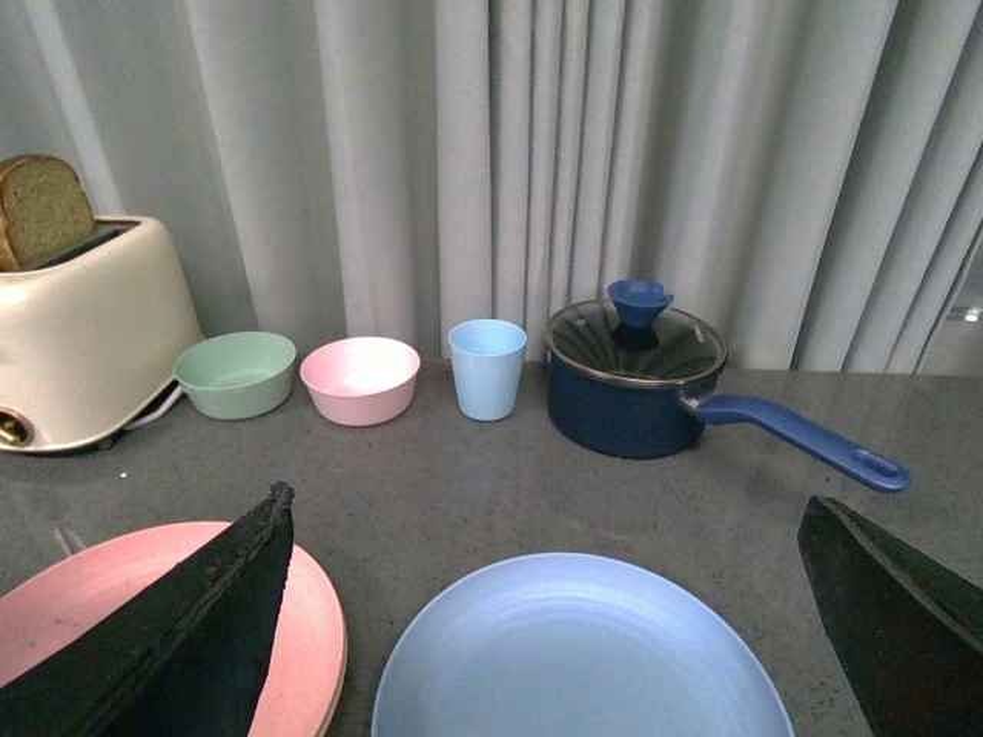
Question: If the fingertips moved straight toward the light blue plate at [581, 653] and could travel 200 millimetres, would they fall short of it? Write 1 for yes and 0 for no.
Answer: 1

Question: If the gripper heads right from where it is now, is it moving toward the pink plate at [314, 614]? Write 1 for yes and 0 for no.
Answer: 0

